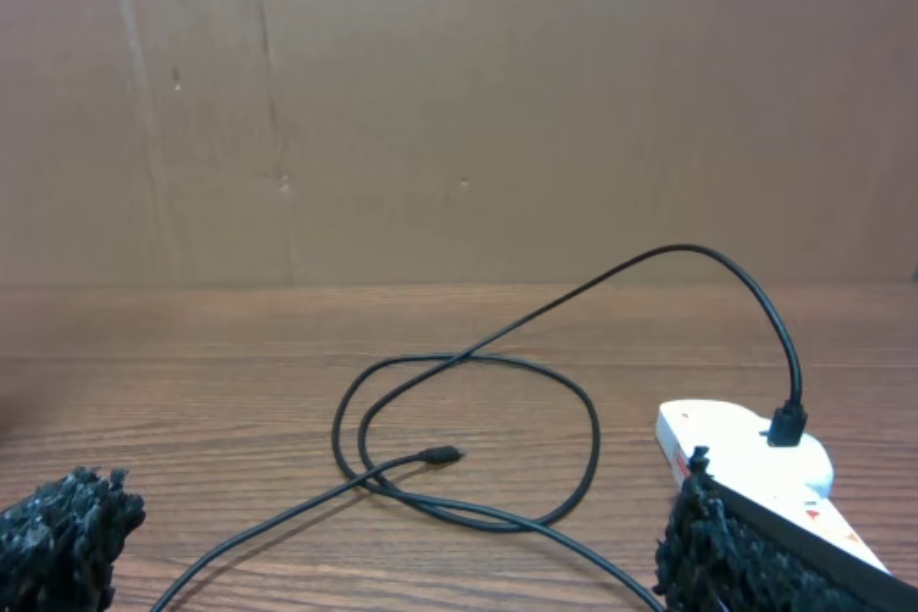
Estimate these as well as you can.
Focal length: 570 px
Q1. What's the along-axis gap between the gripper tips and the connector at <787, 425>?
A1. The connector at <787, 425> lies ahead of the gripper tips, along the gripper axis, by 15.9 cm.

Q2. Can you confirm the connector at <787, 425> lies to the right of the end effector?
A2. Yes.

